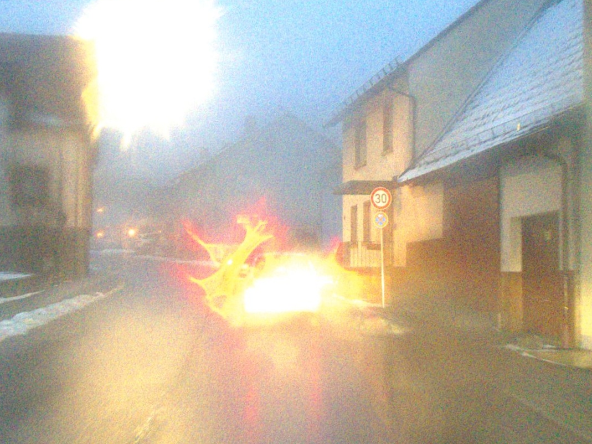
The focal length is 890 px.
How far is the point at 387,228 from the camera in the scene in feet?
80.8

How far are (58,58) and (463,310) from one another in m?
23.8

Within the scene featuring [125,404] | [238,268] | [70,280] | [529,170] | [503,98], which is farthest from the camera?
[70,280]

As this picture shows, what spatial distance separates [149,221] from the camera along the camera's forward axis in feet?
242

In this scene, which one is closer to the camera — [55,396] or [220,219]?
[55,396]

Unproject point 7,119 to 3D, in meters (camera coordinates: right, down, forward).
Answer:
(-10.82, -3.65, 33.88)

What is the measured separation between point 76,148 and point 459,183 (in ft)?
60.1

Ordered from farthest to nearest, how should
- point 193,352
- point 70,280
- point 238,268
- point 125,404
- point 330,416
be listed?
point 70,280
point 238,268
point 193,352
point 125,404
point 330,416

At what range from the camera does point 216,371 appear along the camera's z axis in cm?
1127

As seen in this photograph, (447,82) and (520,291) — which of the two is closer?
(520,291)

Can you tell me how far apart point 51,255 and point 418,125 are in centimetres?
1341

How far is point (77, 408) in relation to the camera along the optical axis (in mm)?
8661

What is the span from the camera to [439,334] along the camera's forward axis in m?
16.8

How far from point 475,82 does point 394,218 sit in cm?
436

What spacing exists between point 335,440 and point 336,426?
0.61 m

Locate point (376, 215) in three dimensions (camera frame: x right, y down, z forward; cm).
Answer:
(222, -17, 2471)

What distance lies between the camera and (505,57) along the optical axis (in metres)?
25.2

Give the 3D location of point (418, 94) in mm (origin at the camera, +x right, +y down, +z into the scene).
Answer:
(3392, -3351, 24831)

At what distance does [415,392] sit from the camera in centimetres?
2367

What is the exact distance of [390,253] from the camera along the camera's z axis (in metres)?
27.1

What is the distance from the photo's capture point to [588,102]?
46.8 ft

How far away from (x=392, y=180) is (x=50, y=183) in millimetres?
14790

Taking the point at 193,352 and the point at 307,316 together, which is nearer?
the point at 193,352
